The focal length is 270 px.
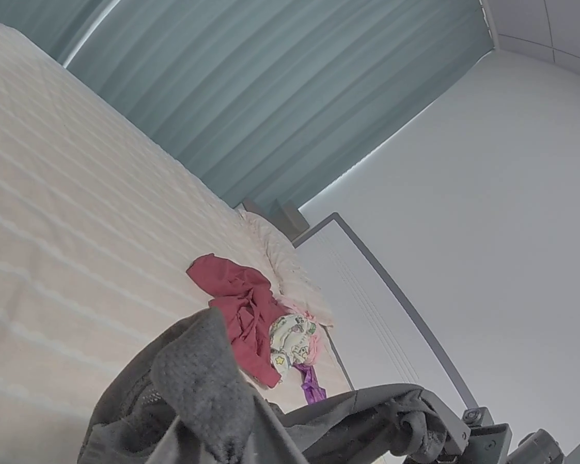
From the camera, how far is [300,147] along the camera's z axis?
1820 millimetres

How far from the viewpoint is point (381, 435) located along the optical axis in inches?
7.20

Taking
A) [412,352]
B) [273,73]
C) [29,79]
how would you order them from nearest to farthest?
[29,79] < [412,352] < [273,73]

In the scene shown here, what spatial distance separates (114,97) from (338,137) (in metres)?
1.452

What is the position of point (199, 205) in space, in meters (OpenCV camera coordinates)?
(-0.371, -0.113, 1.068)

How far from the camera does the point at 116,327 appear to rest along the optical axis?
0.345 meters

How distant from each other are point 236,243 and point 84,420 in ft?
3.090

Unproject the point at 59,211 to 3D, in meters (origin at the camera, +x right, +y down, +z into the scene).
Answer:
(-0.417, -0.046, 0.375)

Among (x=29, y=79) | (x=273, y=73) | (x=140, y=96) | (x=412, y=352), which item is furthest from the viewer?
(x=273, y=73)

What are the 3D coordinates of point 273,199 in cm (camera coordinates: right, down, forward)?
(-11.9, -24.4, 199.5)

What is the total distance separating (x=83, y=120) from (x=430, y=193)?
1.732 meters

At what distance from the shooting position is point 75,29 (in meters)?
0.891

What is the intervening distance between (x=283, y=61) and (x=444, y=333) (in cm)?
161.5

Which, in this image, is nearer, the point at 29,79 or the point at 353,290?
the point at 29,79

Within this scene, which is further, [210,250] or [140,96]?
[140,96]

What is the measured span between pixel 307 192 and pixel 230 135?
2.475ft

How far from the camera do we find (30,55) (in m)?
0.581

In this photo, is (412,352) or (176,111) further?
(176,111)

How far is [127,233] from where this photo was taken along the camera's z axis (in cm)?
52.5

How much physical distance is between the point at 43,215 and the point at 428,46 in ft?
7.793

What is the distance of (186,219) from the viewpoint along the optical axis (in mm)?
863

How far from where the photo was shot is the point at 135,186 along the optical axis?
0.697m

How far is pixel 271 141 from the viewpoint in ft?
5.636
